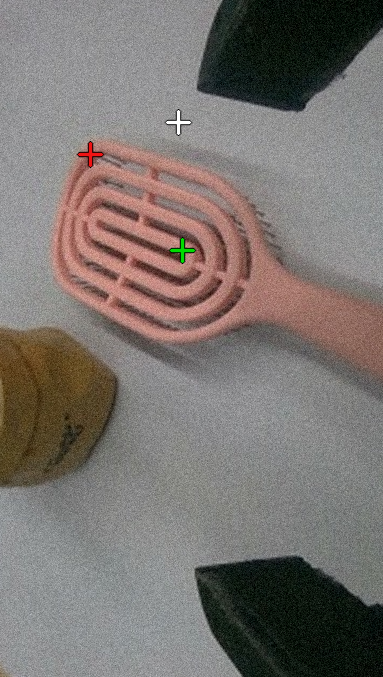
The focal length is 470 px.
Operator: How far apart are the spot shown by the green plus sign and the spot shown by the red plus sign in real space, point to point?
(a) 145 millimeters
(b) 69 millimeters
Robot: b
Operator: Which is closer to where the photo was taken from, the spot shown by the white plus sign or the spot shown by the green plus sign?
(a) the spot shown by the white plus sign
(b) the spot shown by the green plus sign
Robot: b
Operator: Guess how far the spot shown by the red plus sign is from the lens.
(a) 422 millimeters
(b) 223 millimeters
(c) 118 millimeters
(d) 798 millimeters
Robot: b
